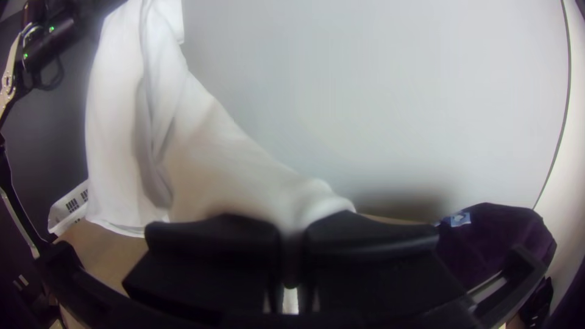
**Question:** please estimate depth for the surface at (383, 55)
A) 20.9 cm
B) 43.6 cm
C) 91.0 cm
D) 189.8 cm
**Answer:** B

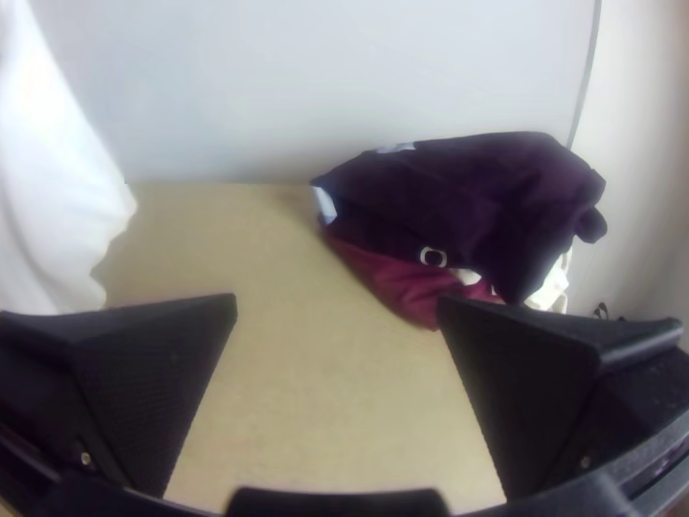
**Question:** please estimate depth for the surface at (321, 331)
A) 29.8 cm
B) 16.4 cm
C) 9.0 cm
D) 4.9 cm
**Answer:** A

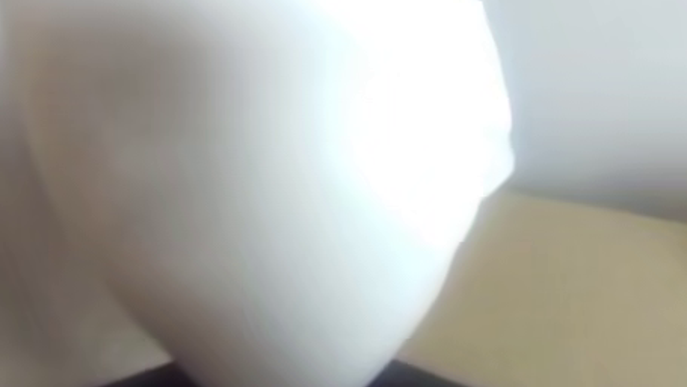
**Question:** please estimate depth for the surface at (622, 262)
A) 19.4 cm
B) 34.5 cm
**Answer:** B

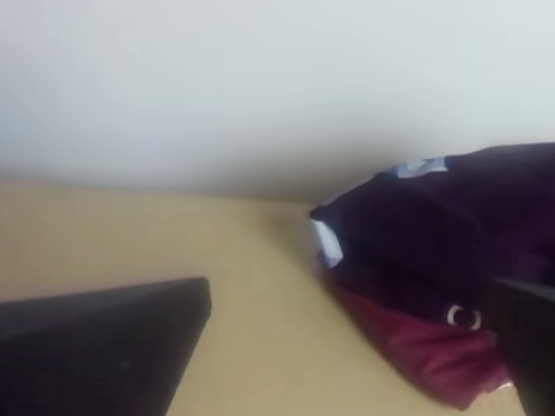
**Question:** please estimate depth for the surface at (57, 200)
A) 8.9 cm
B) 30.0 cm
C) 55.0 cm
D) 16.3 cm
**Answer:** C

